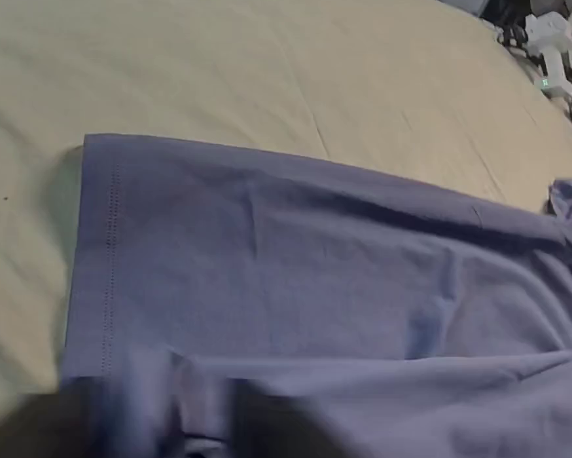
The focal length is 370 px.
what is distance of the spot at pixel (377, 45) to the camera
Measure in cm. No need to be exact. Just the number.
43
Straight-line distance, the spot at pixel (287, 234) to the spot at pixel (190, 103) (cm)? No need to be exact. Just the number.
12
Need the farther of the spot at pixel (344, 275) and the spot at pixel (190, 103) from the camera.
spot at pixel (190, 103)
